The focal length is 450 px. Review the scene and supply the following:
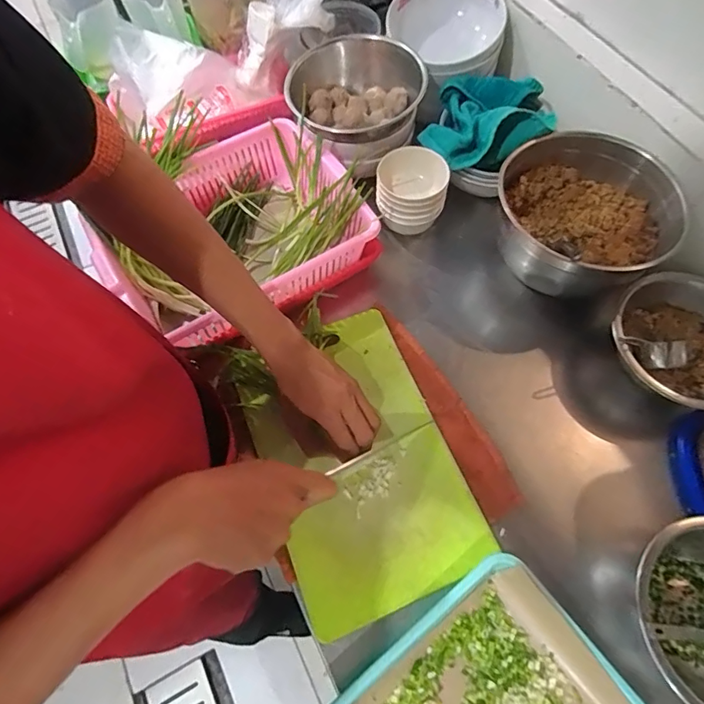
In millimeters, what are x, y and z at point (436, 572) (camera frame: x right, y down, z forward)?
(86, 225, 459)

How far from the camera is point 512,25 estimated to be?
676 millimetres

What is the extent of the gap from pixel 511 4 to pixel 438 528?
738mm

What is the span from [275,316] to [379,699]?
1.240ft

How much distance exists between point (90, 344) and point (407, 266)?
471 millimetres

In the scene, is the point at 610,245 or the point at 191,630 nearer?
the point at 191,630

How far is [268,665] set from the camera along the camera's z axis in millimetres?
1179

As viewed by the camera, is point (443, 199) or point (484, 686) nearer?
point (484, 686)

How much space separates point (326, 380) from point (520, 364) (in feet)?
0.85

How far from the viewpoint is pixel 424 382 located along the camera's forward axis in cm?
55.9

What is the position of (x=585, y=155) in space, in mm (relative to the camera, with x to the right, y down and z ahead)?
(311, -262, 608)

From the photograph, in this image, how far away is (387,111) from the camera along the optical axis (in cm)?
69.4

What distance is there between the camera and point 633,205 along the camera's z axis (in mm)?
603

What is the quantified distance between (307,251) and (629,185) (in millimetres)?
433

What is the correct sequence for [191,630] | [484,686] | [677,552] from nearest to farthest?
[484,686] < [677,552] < [191,630]

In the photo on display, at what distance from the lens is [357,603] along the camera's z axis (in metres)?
0.45

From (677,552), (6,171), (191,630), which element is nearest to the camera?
(6,171)

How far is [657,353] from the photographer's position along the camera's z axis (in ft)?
1.72

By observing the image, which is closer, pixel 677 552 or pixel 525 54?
pixel 677 552

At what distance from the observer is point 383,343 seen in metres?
0.58

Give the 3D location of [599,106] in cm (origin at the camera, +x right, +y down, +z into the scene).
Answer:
(32.2, -31.9, 59.2)

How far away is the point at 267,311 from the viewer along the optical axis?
47.6 cm

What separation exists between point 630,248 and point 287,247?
17.53 inches
